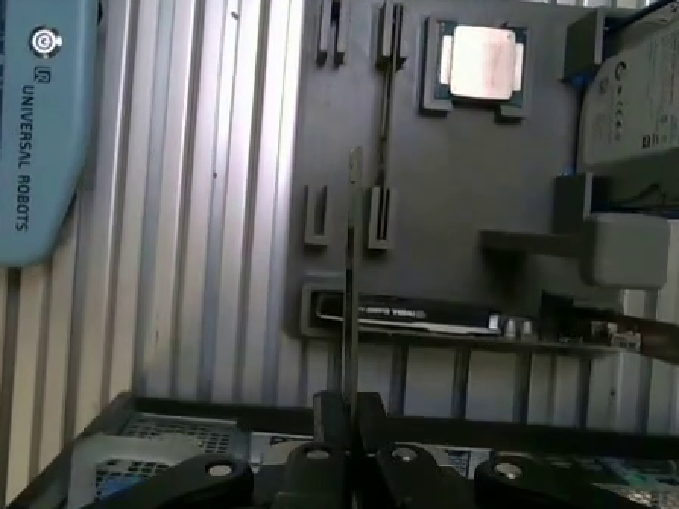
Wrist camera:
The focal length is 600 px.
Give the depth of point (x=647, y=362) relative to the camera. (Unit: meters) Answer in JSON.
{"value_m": 0.395}
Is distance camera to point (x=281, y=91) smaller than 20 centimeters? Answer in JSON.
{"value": false}
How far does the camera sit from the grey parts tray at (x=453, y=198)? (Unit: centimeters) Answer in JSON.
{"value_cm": 36.7}
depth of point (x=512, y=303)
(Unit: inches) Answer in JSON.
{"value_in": 14.7}
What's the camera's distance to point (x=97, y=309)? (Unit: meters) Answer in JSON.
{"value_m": 0.356}
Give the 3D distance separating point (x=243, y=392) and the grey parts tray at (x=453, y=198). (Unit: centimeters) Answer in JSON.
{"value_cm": 17.4}
